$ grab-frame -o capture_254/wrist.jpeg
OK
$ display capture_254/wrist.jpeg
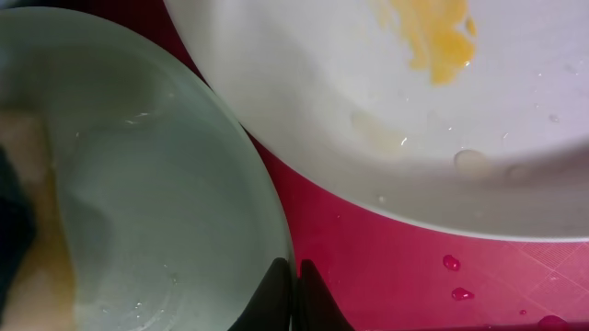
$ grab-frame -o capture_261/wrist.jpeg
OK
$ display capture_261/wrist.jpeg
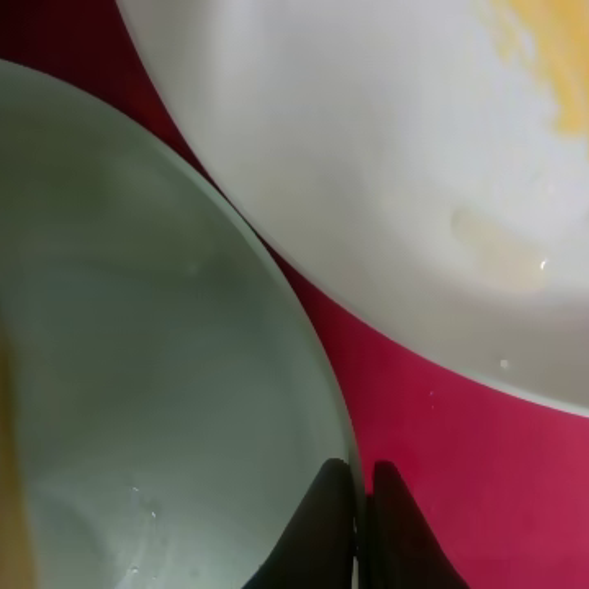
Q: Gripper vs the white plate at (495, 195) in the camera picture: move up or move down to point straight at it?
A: Up.
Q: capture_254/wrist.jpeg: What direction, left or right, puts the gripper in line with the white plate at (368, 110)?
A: Right.
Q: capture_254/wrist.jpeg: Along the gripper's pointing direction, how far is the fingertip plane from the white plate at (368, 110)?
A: 0.8 inches.
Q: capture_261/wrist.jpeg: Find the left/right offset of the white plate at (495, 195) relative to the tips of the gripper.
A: Right: 1.0 inches.
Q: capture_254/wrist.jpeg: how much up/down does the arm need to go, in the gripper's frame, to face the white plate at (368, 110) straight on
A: Up: 1.9 inches.
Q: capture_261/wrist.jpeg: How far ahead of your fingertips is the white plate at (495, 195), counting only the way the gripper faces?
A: 0.8 inches.
